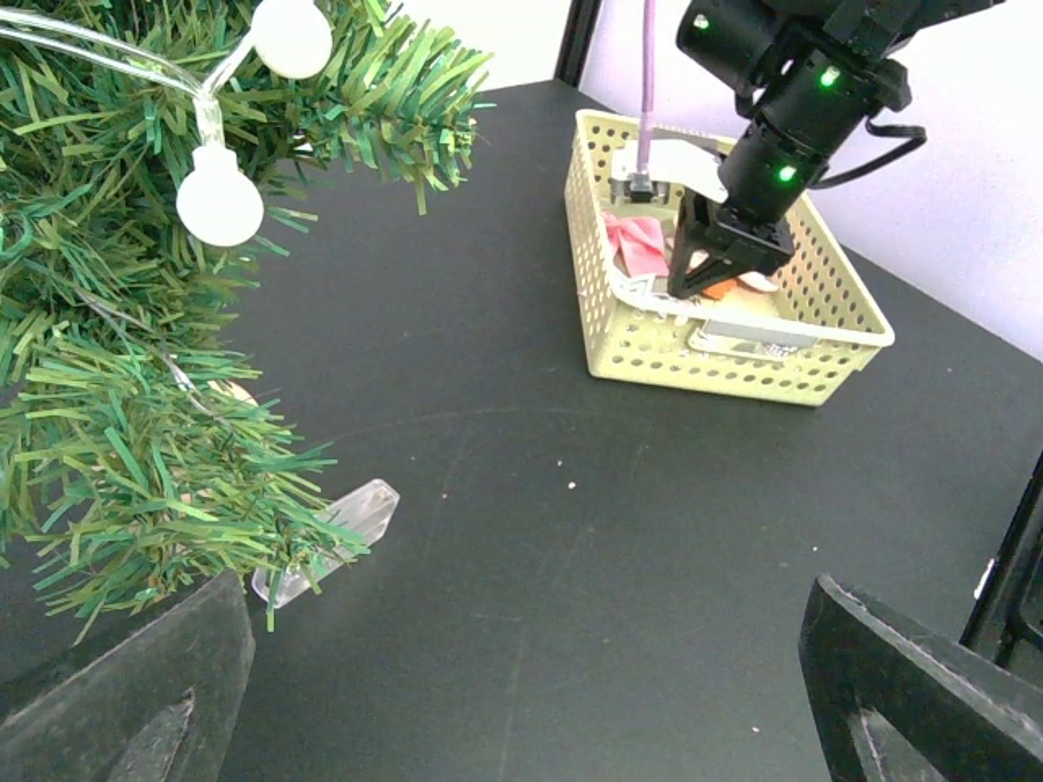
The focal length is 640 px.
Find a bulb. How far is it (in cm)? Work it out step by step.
Location: (290, 31)
Edges: (253, 39), (331, 39)
Size in the image = 331 - 253 = 78 px
Physical size ≈ 1.5 cm
Depth = focal length · physical size / size in the image = 640 · 1.5 / 78 = 12.3 cm
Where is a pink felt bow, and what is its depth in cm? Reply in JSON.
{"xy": [631, 235], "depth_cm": 60.8}
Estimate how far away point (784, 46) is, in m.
0.374
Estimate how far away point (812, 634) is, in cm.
9.2
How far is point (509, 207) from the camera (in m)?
0.605
